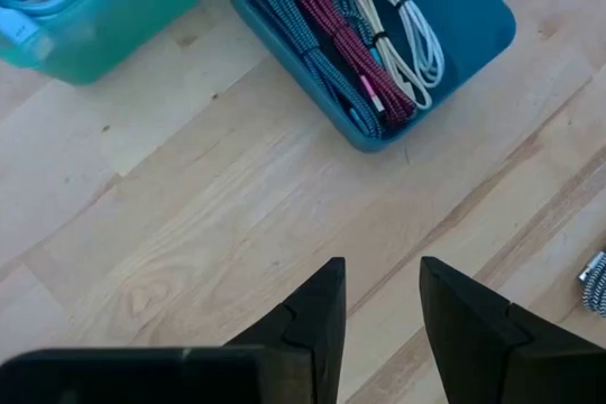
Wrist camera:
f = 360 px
<question>How far are the gripper fingertips from the dark teal bin at <479, 45> (centimeters)? Return JSON.</question>
<answer>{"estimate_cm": 22.0}</answer>
